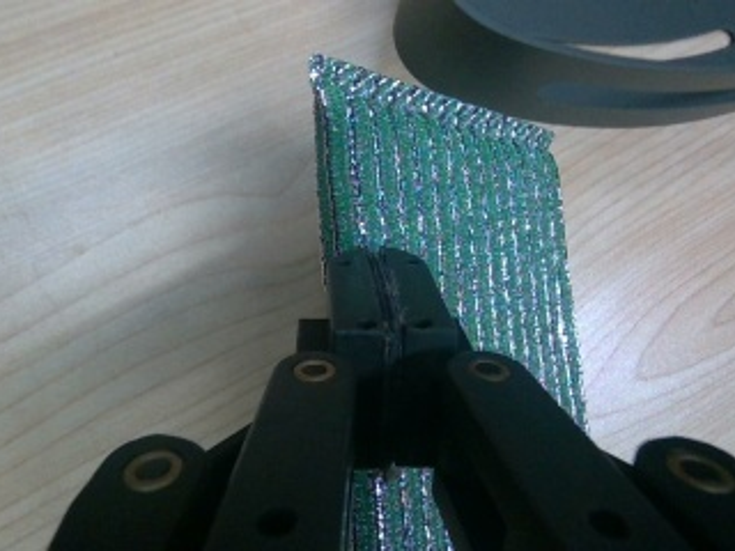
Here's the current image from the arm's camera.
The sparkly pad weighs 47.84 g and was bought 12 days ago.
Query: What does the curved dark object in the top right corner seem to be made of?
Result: It seems to be made of smooth, dark plastic.
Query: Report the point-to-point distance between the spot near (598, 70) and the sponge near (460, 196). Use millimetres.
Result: 67
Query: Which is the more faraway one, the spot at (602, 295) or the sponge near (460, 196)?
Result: spot at (602, 295)
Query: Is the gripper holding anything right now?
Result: Its black jaws look closed over the sparkly pad, with nothing clearly held between them.
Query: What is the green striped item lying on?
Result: It is lying on a pale surface with a wood-grain pattern.
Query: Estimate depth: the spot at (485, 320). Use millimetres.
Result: 147
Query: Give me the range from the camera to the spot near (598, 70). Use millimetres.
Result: 168
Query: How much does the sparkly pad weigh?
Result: 47.84 g
